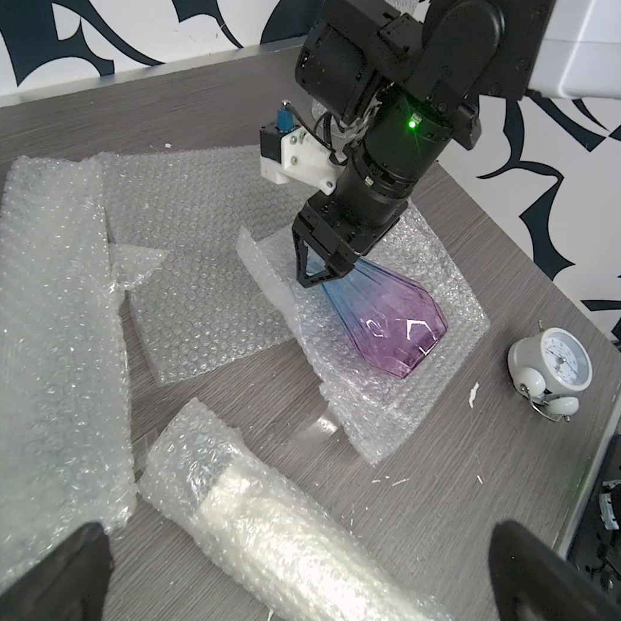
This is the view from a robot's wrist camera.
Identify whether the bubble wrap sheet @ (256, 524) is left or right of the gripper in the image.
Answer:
left
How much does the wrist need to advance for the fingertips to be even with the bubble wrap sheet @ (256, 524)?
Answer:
0.123 meters
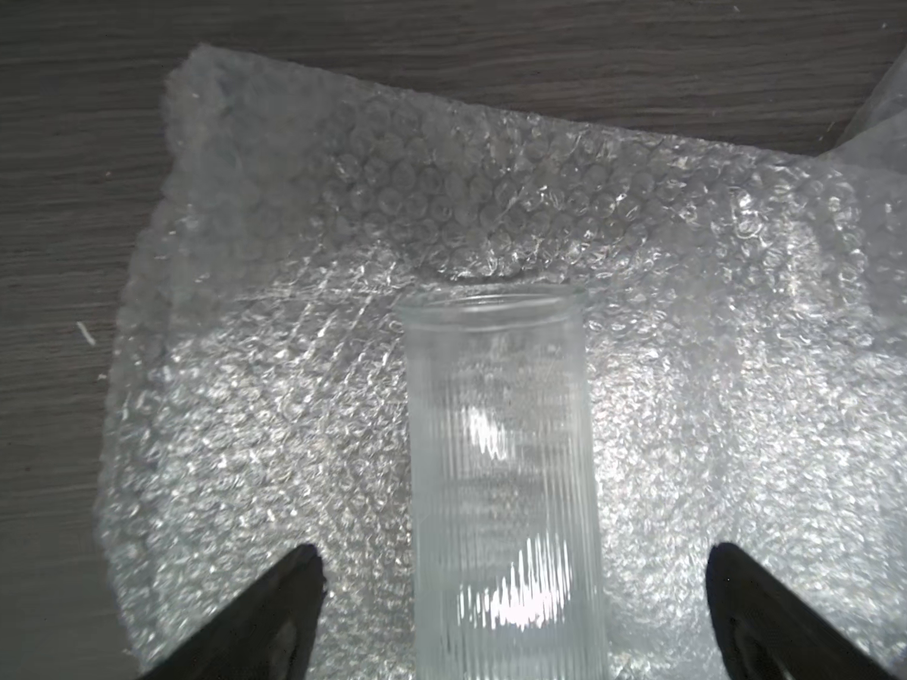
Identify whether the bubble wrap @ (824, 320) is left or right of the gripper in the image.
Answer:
right
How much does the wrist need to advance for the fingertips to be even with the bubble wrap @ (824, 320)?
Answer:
0.097 meters
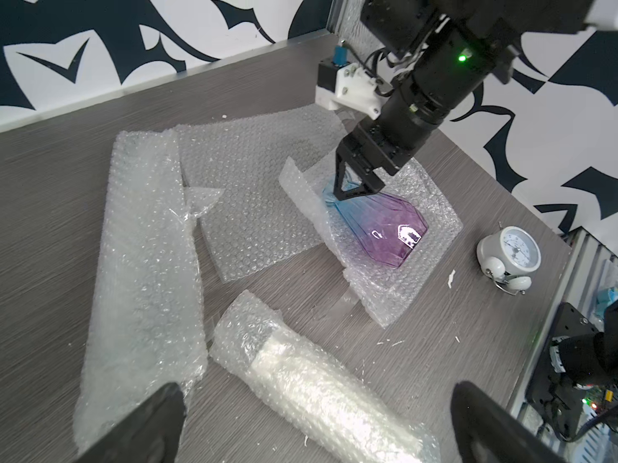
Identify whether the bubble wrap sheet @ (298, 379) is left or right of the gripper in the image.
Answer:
left
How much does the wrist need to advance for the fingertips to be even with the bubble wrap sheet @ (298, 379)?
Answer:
0.125 meters
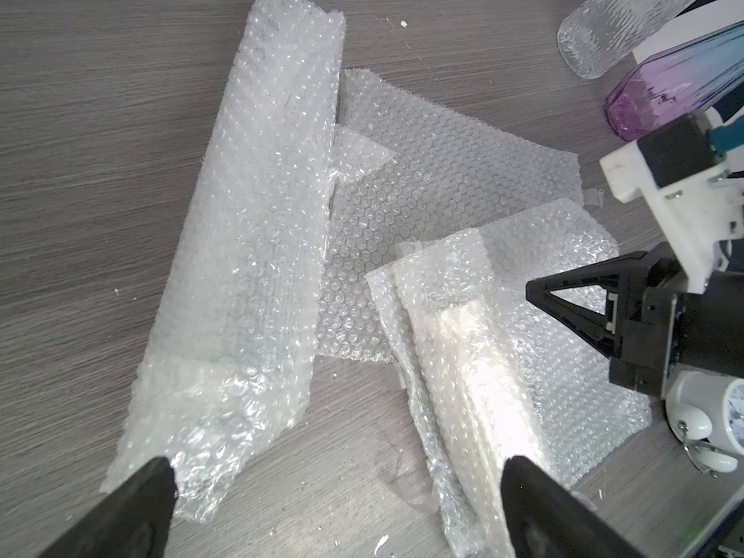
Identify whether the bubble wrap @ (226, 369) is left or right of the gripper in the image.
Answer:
left
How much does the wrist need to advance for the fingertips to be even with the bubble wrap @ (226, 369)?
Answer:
0.068 meters
